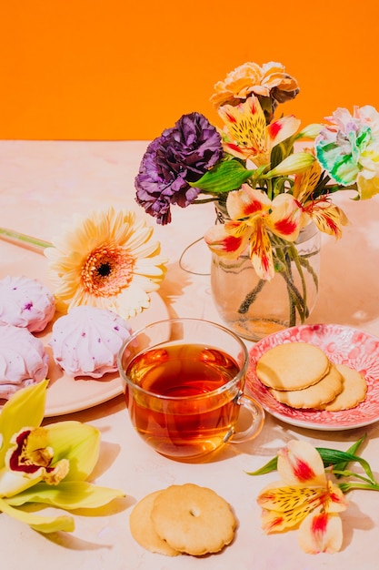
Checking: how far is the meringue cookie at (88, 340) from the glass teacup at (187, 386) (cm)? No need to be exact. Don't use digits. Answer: nine centimetres
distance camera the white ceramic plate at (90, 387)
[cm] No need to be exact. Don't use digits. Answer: eighty-four centimetres
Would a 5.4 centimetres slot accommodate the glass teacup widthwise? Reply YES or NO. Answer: NO
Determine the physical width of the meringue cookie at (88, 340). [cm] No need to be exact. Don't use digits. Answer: six centimetres
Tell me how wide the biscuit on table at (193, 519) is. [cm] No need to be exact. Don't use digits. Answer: six centimetres
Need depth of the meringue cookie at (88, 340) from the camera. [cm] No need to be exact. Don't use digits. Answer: eighty-four centimetres
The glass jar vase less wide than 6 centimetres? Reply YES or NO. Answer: NO
